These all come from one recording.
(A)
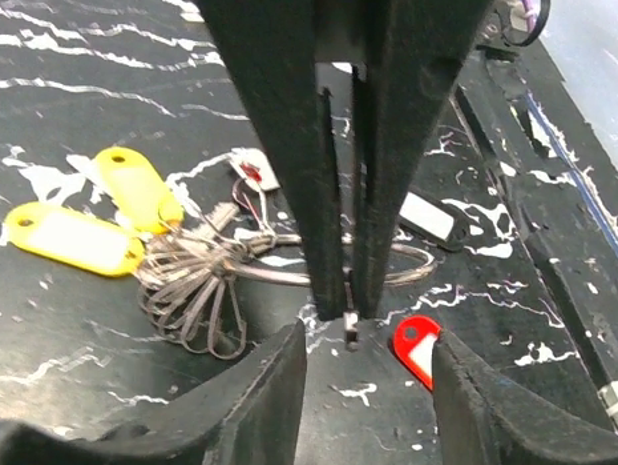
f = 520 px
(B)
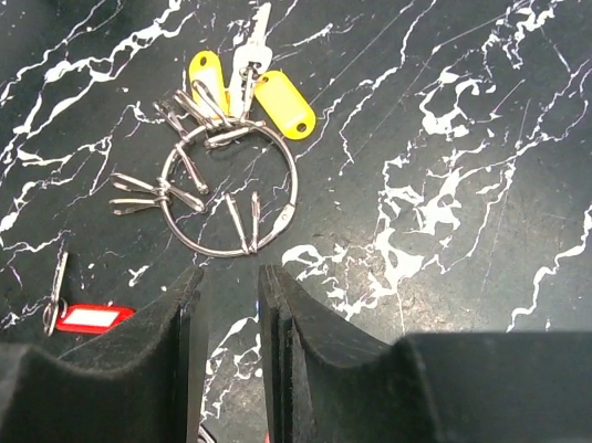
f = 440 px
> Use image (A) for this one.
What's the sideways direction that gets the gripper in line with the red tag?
right
